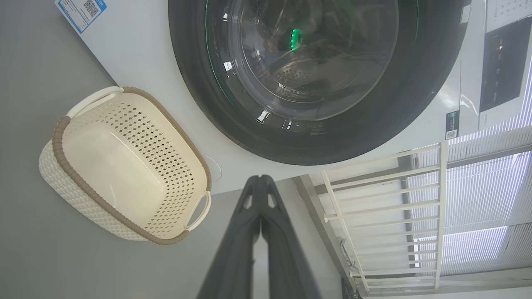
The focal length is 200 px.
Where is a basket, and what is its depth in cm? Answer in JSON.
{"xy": [122, 165], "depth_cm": 45.5}
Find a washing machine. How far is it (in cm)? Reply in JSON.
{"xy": [305, 86], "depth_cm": 43.0}
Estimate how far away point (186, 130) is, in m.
0.51
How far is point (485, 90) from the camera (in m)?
0.35
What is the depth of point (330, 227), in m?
1.85
